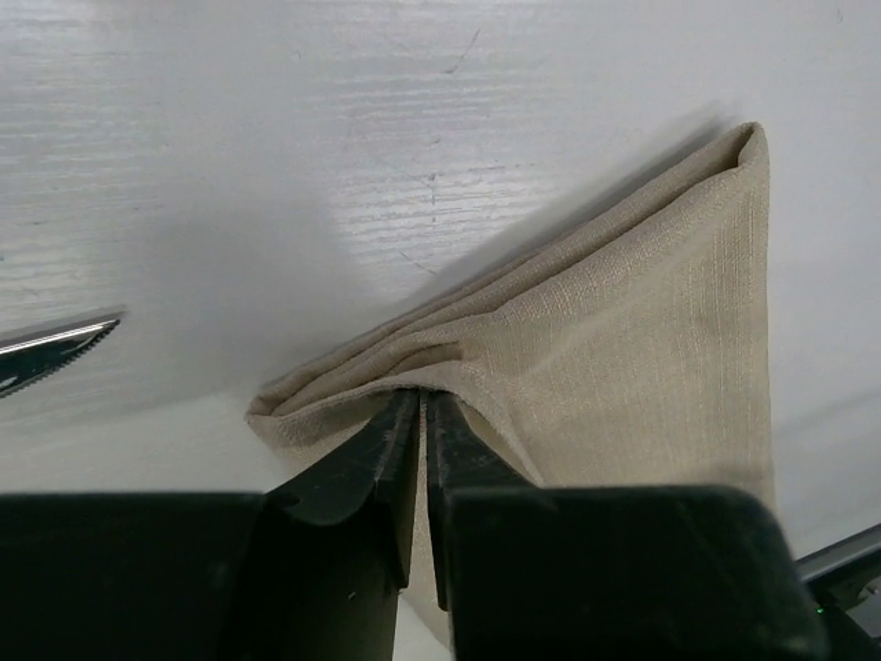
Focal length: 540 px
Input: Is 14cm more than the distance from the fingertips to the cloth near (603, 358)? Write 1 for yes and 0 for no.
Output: 1
